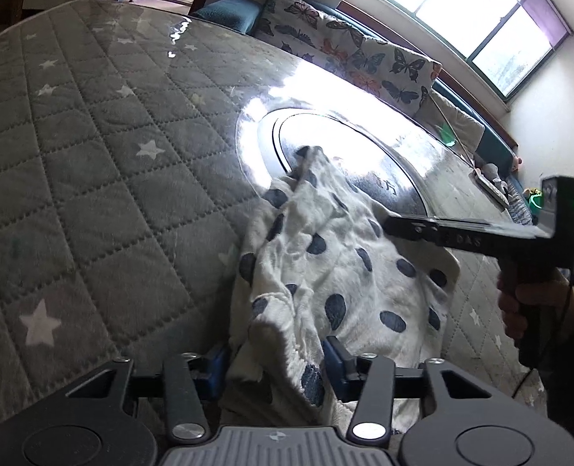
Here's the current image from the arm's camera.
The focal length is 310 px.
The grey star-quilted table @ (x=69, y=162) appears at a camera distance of 18 cm.
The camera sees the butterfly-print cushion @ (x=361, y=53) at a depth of 158 cm.
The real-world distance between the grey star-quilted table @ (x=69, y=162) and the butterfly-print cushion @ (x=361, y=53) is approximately 183 cm.
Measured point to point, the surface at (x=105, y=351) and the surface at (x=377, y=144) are 44 cm apart.
